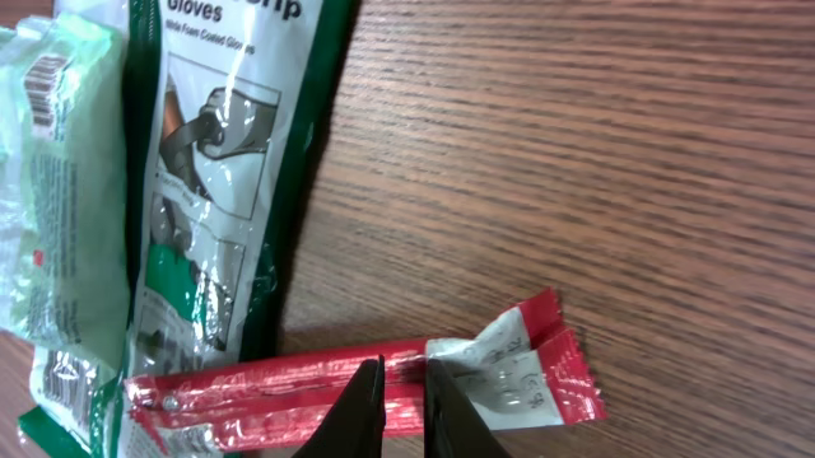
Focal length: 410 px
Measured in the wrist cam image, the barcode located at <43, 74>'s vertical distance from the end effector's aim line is 6.1 cm up.
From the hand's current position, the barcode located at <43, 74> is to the left.
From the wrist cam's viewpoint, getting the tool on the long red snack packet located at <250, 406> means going down.
